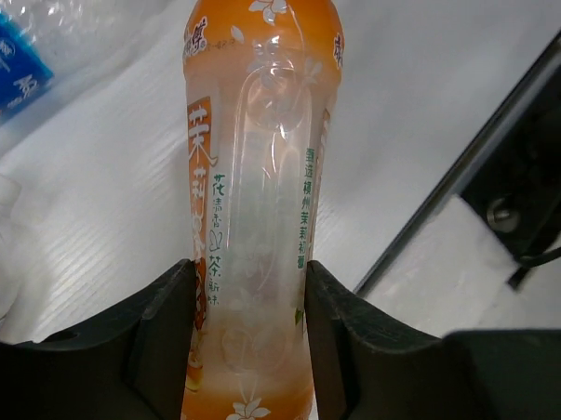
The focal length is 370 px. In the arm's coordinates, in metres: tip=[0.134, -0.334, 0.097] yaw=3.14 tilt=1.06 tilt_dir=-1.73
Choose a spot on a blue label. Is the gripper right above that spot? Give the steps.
Blue label: at (6, 73)
Going straight down, the gripper lands at: (251, 267)
Error right in the picture ~ -0.112 m
Error up in the picture ~ 0.095 m
Picture right, in the arm's axes = (cos(yaw), sin(yaw)) = (cos(3.14), sin(3.14)) = (-1.000, 0.002)
Picture up, in the arm's axes = (-sin(yaw), cos(yaw)) = (-0.002, -1.000)
Move = error right * picture right + error up * picture up = -0.112 * (-1.000, 0.002) + 0.095 * (-0.002, -1.000) = (0.112, -0.095) m
New position = tip + move = (0.134, -0.334) + (0.112, -0.095) = (0.246, -0.429) m
Length of the move = sqrt(0.112**2 + (-0.095)**2) = 0.147 m
Lined up (within 0.02 m)? 0.147 >= 0.02, so no
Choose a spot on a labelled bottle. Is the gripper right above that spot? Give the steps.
Labelled bottle: at (261, 59)
Going straight down, the gripper lands at: (251, 267)
Error right in the picture ~ -0.006 m (measured in the arm's xy plane; from this camera angle, the point appears right of the landing spot)
Error up in the picture ~ 0.066 m
Picture right, in the arm's axes = (cos(yaw), sin(yaw)) = (cos(3.14), sin(3.14)) = (-1.000, 0.002)
Picture up, in the arm's axes = (-sin(yaw), cos(yaw)) = (-0.002, -1.000)
Move = error right * picture right + error up * picture up = -0.006 * (-1.000, 0.002) + 0.066 * (-0.002, -1.000) = (0.006, -0.066) m
New position = tip + move = (0.134, -0.334) + (0.006, -0.066) = (0.140, -0.400) m
Length of the move = sqrt(0.006**2 + (-0.066)**2) = 0.066 m
Lined up (within 0.02 m)? 0.066 >= 0.02, so no
